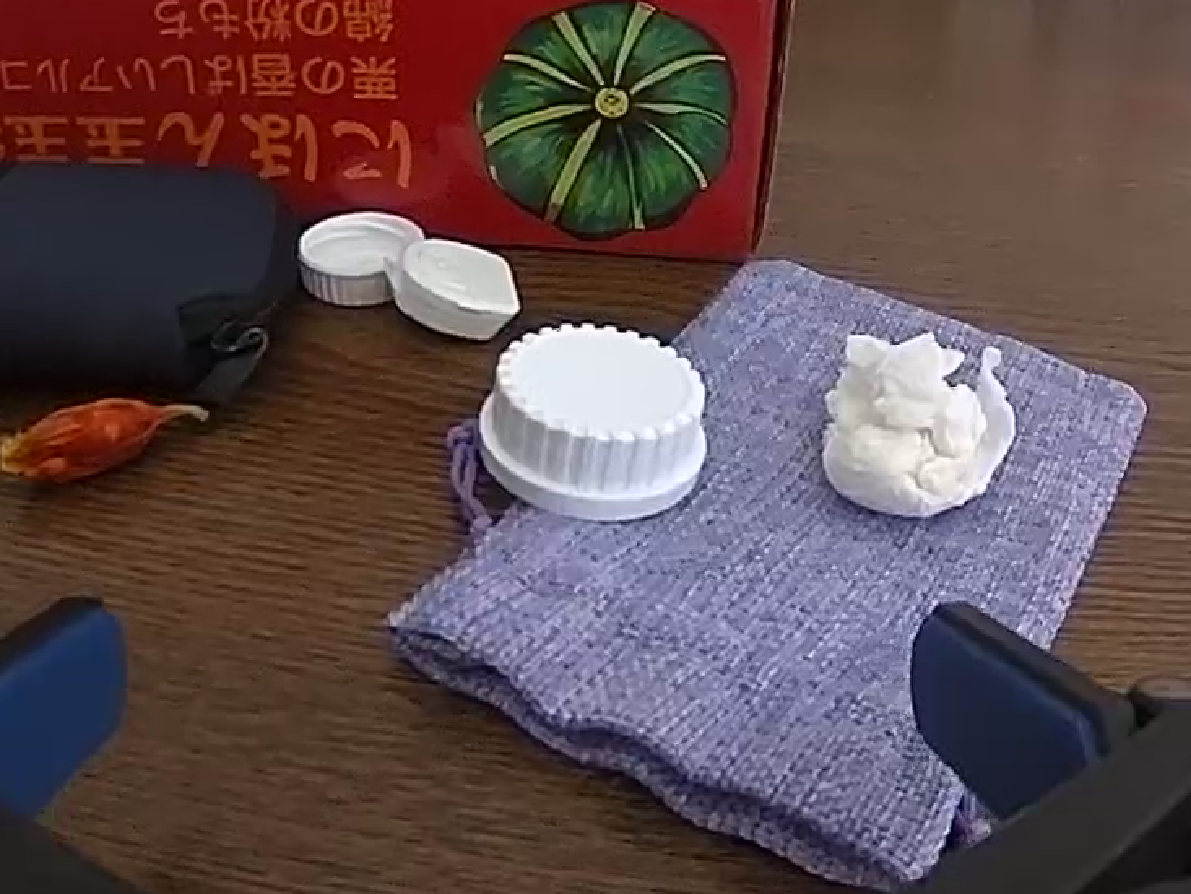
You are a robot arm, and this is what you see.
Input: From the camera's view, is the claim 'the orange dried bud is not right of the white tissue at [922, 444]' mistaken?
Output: no
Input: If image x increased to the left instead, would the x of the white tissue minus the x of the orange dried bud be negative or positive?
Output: negative
